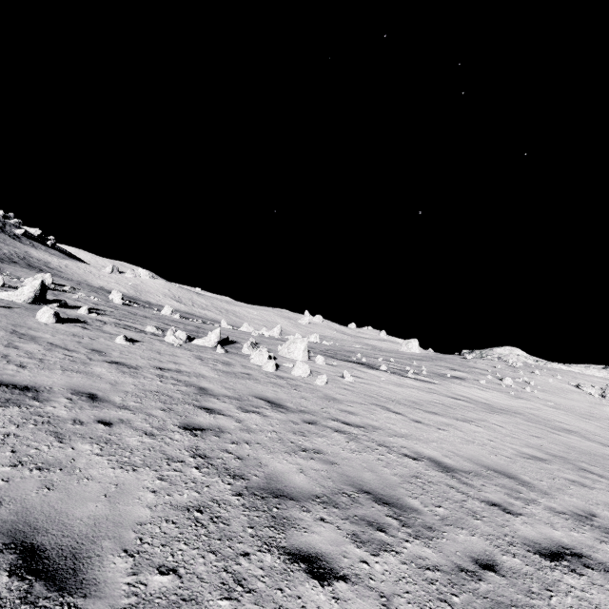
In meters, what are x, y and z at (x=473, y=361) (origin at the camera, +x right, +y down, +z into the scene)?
(16.91, 5.67, 30.48)

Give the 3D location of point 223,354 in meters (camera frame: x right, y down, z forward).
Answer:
(-3.53, 2.17, 13.20)

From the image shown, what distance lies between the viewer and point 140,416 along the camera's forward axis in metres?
5.58

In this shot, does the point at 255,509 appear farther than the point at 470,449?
No

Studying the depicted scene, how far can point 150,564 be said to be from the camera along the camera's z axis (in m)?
2.72

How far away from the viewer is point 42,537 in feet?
8.96

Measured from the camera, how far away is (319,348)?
23094mm

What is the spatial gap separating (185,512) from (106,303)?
28.8m

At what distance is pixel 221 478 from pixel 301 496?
116 centimetres

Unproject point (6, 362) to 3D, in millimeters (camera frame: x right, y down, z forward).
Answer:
(-6582, 1270, 6719)

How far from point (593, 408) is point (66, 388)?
28925mm

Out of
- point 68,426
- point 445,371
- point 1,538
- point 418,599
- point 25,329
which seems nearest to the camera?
point 1,538

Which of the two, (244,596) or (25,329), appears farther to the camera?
(25,329)

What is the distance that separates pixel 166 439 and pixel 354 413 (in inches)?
216

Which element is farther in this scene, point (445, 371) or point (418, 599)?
point (445, 371)

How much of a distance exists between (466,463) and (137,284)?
258ft

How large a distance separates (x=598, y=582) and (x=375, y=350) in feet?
86.5

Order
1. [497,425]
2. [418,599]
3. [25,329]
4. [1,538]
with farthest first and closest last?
[497,425] → [25,329] → [418,599] → [1,538]

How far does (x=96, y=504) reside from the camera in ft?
10.7

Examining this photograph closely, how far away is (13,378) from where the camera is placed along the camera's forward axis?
5953 millimetres

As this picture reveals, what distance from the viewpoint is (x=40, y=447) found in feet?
13.1

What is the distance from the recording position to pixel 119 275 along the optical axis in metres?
76.1

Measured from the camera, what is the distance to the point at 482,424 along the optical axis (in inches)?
435
